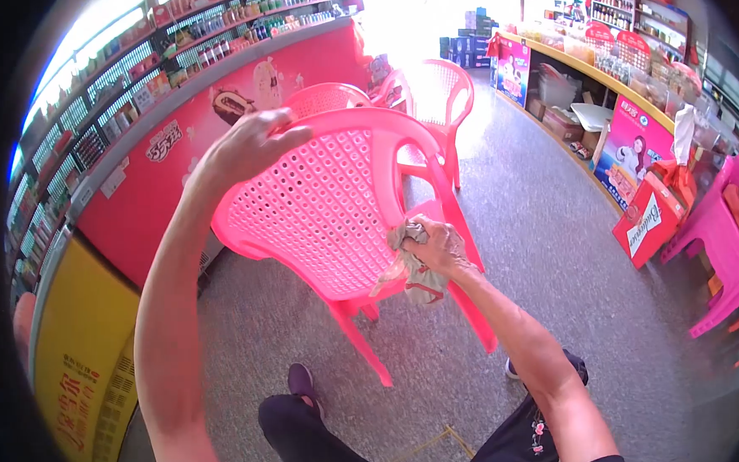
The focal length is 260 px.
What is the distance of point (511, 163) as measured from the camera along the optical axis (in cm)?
136.3

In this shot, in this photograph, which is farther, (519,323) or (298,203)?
(298,203)

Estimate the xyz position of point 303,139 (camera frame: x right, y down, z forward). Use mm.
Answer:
(-72, -99, 261)

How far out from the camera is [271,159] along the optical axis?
238 mm

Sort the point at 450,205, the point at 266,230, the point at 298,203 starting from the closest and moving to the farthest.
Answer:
the point at 298,203, the point at 266,230, the point at 450,205

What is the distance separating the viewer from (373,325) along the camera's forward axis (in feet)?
3.00

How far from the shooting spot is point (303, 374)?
0.76 metres

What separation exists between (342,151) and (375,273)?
22.8cm

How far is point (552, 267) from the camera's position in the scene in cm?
89.4

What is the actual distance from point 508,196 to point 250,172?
1.28 m

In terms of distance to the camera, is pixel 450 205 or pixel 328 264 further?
pixel 450 205

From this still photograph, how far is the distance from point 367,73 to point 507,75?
1.40m

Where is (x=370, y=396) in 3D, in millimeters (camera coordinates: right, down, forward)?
(-11, 554, 740)

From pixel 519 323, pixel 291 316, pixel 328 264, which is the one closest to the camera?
pixel 519 323

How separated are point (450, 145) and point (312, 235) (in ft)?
2.21

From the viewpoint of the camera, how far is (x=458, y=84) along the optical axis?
0.93 m

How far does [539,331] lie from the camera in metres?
0.25

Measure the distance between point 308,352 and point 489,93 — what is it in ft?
9.32

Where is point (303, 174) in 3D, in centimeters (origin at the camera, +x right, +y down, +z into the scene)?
(-8.8, -7.6, 33.1)

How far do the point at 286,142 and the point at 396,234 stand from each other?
23.7 cm

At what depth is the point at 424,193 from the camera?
4.438 ft

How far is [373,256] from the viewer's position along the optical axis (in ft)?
1.44
